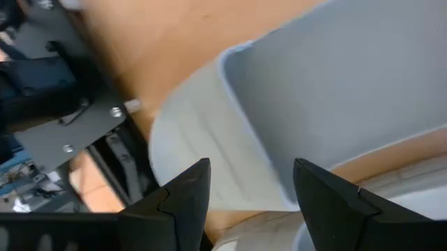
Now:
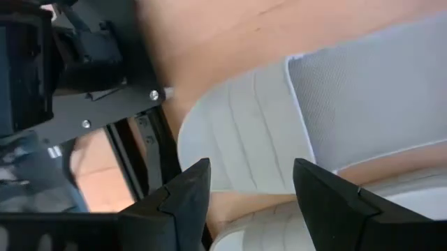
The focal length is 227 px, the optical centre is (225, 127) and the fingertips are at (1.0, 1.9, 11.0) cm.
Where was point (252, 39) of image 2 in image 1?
[203, 29]
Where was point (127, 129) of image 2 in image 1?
[107, 148]
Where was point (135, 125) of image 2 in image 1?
[110, 144]
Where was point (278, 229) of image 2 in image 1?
[267, 238]
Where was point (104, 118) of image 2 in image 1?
[82, 140]
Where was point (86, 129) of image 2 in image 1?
[69, 153]
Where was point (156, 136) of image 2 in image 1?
[130, 153]
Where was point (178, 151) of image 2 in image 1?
[153, 167]
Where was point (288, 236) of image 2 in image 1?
[276, 245]
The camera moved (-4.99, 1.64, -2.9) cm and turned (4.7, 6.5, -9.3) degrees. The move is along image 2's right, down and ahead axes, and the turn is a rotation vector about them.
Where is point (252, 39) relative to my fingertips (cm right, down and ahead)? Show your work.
In image 1: (203, 29)
Lens distortion: small
Corrected for the turn = (203, 29) rotated by (-4.7, -6.5, 9.3) degrees = (192, 45)
Shift in x = 192 - 252 = -60 px
Pixels from centre = 192 - 225 = -33 px
Depth = (focal length * move right - pixels from centre * move ahead) / shift = (227 * (-4.99) - (-33) * (-2.9)) / (-60) = (-1132.73 - 95.7) / (-60) = -1228.43 / (-60) = 20.5 cm
Right of the camera = (x - centre x) * depth / focal length = (252 - 225) * 20.5 / 227 = 2.4 cm
Down from the camera = (y - centre y) * depth / focal length = (39 - 127) * 20.5 / 227 = -7.9 cm
From the fingertips = (right, down, depth) - fingertips = (2.4, -7.9, 20.5) - (1.0, 1.9, 11.0) = (1.4, -9.8, 9.5) cm
Would the fingertips close on that exact spot? no
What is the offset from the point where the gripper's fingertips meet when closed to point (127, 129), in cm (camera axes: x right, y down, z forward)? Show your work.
In image 1: (107, 148)
Lens distortion: small
Corrected for the turn = (107, 148) rotated by (-4.7, -6.5, 9.3) degrees = (67, 146)
Shift in x = 67 - 127 = -60 px
Pixels from centre = 67 - 225 = -158 px
Depth = (focal length * move right - pixels from centre * move ahead) / shift = (227 * (-4.99) - (-158) * (-2.9)) / (-60) = (-1132.73 - 458.2) / (-60) = -1590.93 / (-60) = 26.5 cm
Right of the camera = (x - centre x) * depth / focal length = (127 - 225) * 26.5 / 227 = -11.4 cm
Down from the camera = (y - centre y) * depth / focal length = (129 - 127) * 26.5 / 227 = 0.2 cm
From the fingertips = (right, down, depth) - fingertips = (-11.4, 0.2, 26.5) - (1.0, 1.9, 11.0) = (-12.4, -1.7, 15.5) cm
Would the fingertips close on that exact spot? no
